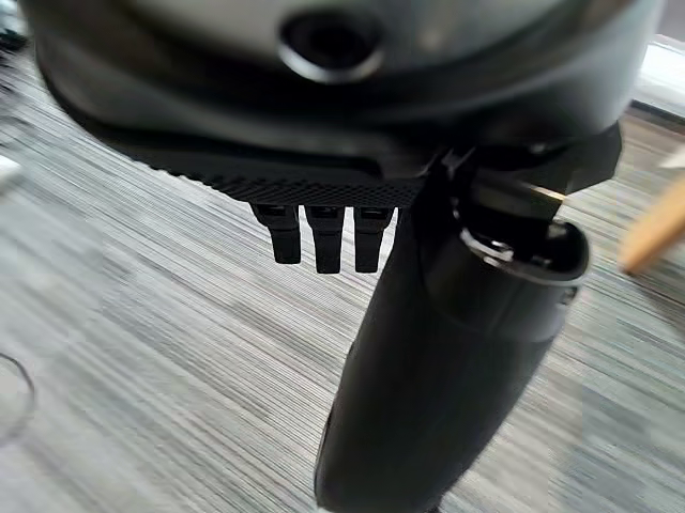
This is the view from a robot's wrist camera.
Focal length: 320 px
What is the distance between the camera and the spot at (606, 493)? Roughly is fine.
Its depth is about 55 cm.
Estimate the distance between the camera and the spot at (471, 381). Roughly is fine.
Around 7 cm.
What's the spatial distance between the spot at (162, 421) and the spot at (606, 493)? Roughly is fine.
approx 80 cm
